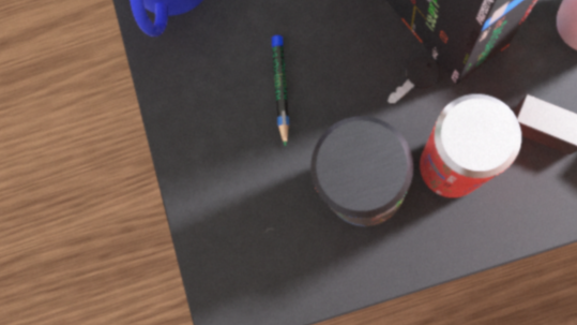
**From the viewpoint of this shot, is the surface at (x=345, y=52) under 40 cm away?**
Nope

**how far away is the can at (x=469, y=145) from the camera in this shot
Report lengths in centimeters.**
35.6 cm

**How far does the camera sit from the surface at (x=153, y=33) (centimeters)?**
49.3 cm

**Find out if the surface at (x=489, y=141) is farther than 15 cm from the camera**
Yep

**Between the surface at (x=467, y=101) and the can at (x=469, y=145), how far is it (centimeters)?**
2.8 cm

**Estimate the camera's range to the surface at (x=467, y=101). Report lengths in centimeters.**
36.0 cm

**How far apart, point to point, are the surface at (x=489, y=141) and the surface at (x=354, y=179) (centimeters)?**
8.7 cm

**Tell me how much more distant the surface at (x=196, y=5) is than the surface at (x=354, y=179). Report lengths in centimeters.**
16.7 cm

